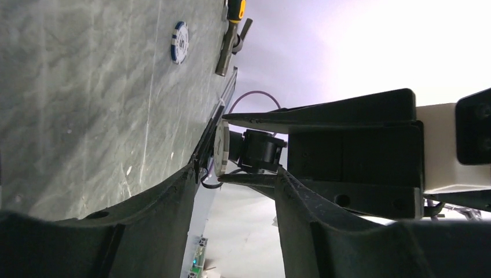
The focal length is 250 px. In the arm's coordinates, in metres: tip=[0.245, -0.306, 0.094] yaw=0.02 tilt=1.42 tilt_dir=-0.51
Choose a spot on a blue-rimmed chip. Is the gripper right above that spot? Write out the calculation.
Blue-rimmed chip: at (179, 46)
Spot straight below the gripper: (234, 169)
Gap right in the image ≈ 0.109 m, after correcting for the viewing angle (in raw pixels, the point is left of the landing spot)
Gap up in the image ≈ -0.071 m, after correcting for the viewing angle (in raw pixels, the point is above the landing spot)
Image right, in the arm's axes = (cos(yaw), sin(yaw)) = (cos(0.02), sin(0.02)) = (1.000, 0.020)
Image up, in the arm's axes = (-sin(yaw), cos(yaw)) = (-0.020, 1.000)
Move = gap right · image right + gap up · image up = 0.109 · (1.000, 0.020) + (-0.071) · (-0.020, 1.000) = (0.110, -0.069) m
New position = tip + move = (0.245, -0.306) + (0.110, -0.069) = (0.355, -0.375) m
Length of the move = √(0.110² + (-0.069)²) = 0.130 m
Lined up (within 0.02 m)? 0.130 ≥ 0.02, so no
